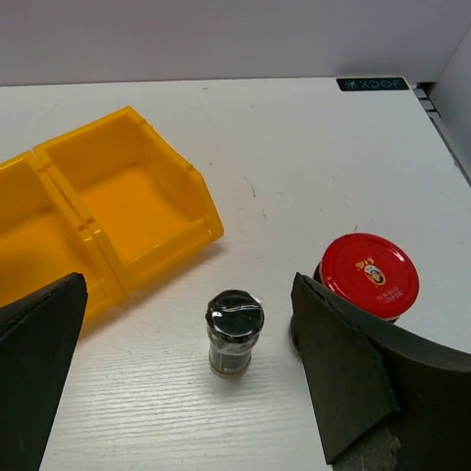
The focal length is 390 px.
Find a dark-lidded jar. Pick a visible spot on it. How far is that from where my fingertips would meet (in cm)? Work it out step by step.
Where the fingertips would meet: at (188, 284), depth ≈ 14.9 cm
Dark-lidded jar: at (235, 330), depth ≈ 26.8 cm
Ahead = object depth - fingertip depth = 26.8 - 14.9 = 11.9 cm
Right of the fingertips ≈ 2.8 cm
Down from the fingertips ≈ 4.5 cm
Straight-line distance = sqrt(ahead^2 + right^2 + down^2) = sqrt(11.9^2 + 2.8^2 + 4.5^2) = 13.0 cm
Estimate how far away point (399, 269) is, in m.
0.261
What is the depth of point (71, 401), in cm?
33.8
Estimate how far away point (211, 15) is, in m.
0.517
